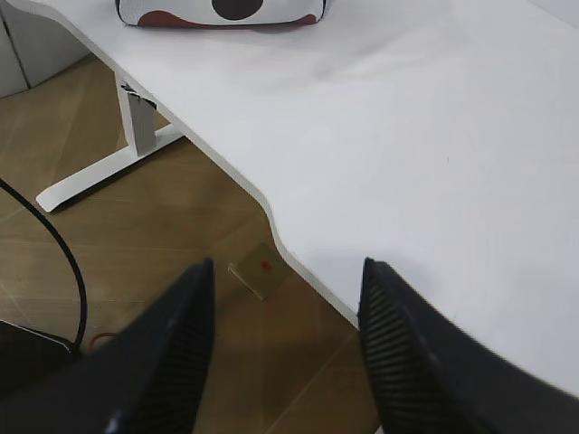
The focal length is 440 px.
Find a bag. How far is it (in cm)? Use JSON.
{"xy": [223, 17], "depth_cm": 48.3}
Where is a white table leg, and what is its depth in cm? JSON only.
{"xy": [146, 140], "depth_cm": 140.8}
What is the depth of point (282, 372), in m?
1.098
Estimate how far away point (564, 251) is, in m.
0.401
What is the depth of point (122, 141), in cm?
145.9
